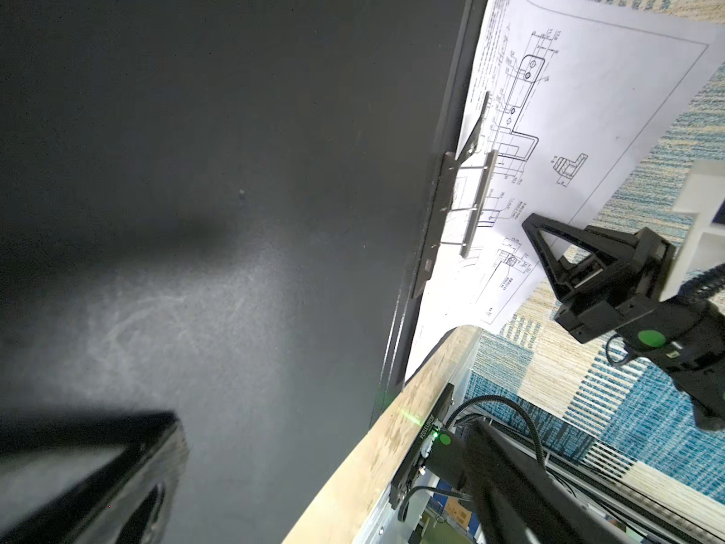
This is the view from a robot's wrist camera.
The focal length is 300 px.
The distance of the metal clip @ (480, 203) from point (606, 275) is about 13.3cm.
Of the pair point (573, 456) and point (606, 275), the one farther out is point (573, 456).
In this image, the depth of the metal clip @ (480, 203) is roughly 25.7cm.
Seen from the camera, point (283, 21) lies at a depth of 6.8cm.
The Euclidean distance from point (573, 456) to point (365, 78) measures 90.2cm.
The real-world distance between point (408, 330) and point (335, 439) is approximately 8.6cm.
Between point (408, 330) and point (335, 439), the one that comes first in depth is point (335, 439).
